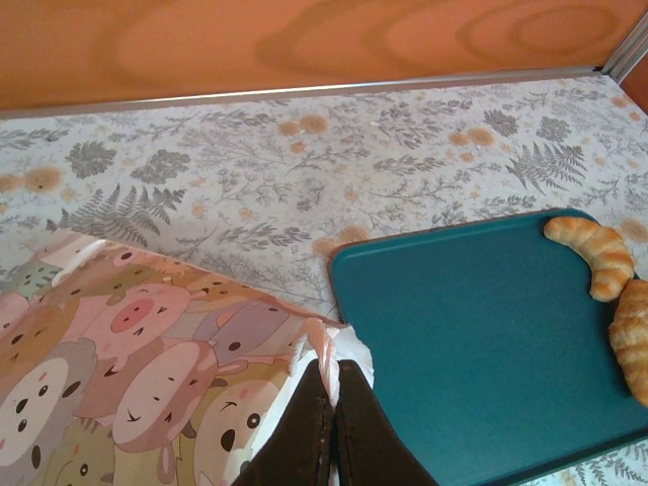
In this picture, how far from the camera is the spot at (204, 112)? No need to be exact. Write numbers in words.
Fifty-seven centimetres.
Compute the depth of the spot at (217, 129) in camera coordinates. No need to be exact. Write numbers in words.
Fifty-five centimetres.
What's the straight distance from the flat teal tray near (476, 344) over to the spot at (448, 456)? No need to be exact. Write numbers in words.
Twelve centimetres.
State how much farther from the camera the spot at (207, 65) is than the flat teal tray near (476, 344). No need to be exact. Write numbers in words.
Fifteen centimetres.
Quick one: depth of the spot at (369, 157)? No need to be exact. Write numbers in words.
Fifty-six centimetres.
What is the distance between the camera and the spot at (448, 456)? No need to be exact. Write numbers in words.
Thirty-six centimetres.
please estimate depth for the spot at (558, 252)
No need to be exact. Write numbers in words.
Fifty centimetres.
